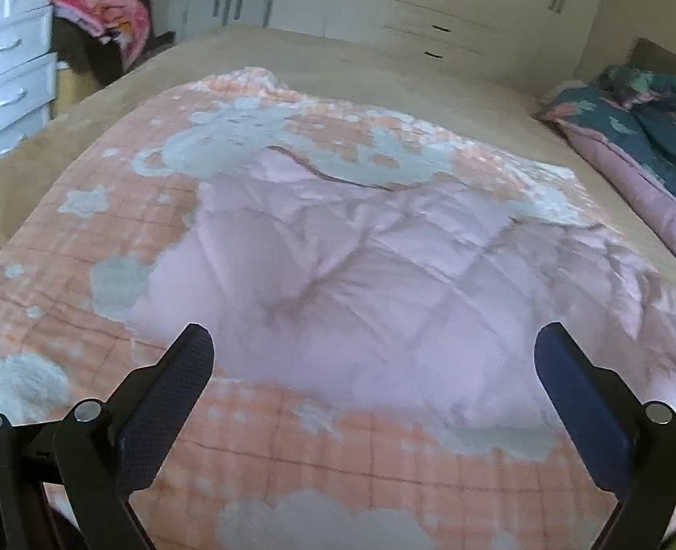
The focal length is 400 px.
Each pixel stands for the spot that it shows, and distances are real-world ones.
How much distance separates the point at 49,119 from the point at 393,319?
5.577 ft

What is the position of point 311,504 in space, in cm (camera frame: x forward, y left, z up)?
(24.5, 2.1, -16.2)

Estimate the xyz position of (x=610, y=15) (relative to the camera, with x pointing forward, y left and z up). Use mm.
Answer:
(1872, -1954, 1816)

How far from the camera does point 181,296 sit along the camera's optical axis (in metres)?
0.219

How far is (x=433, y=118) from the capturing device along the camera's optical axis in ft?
3.102

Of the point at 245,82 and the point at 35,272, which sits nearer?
the point at 35,272

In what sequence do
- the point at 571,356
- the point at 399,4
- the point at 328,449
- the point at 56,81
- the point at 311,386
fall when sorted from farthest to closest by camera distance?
the point at 399,4 → the point at 56,81 → the point at 328,449 → the point at 311,386 → the point at 571,356

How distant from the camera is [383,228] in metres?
0.327

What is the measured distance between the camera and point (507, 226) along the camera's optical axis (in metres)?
0.427

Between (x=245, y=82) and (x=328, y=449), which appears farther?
(x=245, y=82)

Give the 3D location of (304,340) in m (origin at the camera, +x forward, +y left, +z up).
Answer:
(0.229, 0.020, -0.038)

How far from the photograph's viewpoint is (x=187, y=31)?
108.63 inches

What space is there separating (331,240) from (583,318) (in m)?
0.235

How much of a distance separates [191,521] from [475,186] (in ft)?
2.215

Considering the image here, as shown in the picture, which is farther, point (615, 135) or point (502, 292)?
point (615, 135)

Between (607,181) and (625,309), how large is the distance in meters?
0.880

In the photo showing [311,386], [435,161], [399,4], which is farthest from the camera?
[399,4]

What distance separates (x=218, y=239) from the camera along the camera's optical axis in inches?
9.37

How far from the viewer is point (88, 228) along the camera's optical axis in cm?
37.7

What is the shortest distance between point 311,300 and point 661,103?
4.991 feet

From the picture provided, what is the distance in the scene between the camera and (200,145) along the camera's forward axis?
564mm

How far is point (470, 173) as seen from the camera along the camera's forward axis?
0.726 meters

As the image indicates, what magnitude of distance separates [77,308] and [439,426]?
1.097 ft
